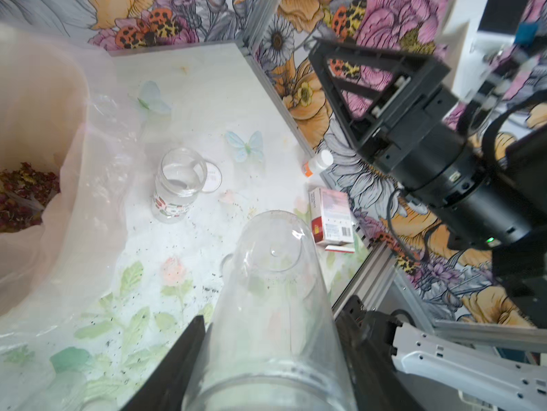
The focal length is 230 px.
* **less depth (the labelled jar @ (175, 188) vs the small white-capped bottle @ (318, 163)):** labelled jar
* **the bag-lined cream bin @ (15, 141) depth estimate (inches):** 10.3
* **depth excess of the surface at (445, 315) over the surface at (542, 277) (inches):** 21.2
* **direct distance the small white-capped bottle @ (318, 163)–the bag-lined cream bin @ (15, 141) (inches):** 21.0
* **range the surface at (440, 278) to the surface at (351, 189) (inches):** 13.5
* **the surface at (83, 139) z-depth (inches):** 6.8
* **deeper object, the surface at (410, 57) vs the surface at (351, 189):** surface at (351, 189)
